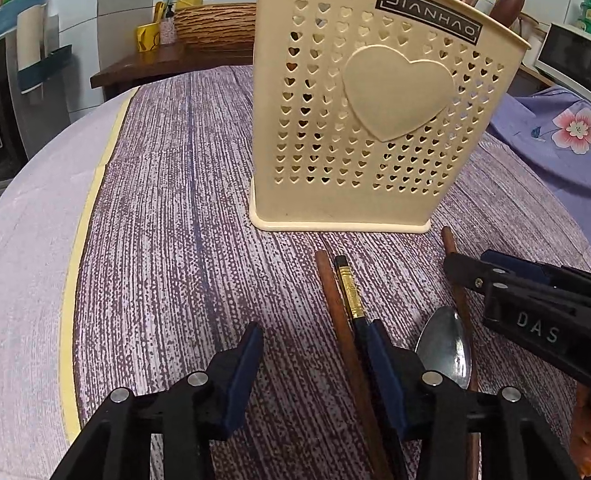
Operator: Which is farther away in this picture, point (402, 145) or point (281, 453)? Answer in a sentence.
Robot: The more distant is point (402, 145).
Operator: Has point (122, 408) got more than 20 mm of space between it and the camera?
Robot: Yes.
Operator: Note to self: check how much farther point (97, 173) is from the camera than point (197, 269). Tell me briefly.
Robot: 52 mm behind.
Operator: which one is more distant point (456, 149) or point (365, 437)
Answer in a sentence.
Robot: I'd go with point (456, 149).
